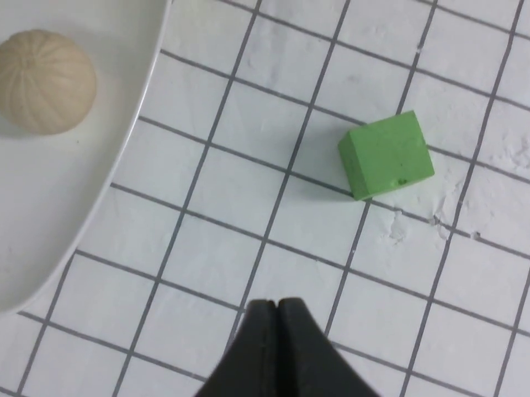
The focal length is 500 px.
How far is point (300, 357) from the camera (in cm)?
8.8
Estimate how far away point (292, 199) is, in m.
0.288
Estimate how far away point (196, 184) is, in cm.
28.8
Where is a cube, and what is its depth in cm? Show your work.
Position in the image: (387, 161)
Opposite edges: (344, 168), (425, 143)
Size in pixels = √((425 − 344)² + (168 − 143)²) = 85 px
Actual size ≈ 4.5 cm
Distance = focal length × actual size ÷ size in pixels = 500 × 4.5 ÷ 85 = 26.5 cm
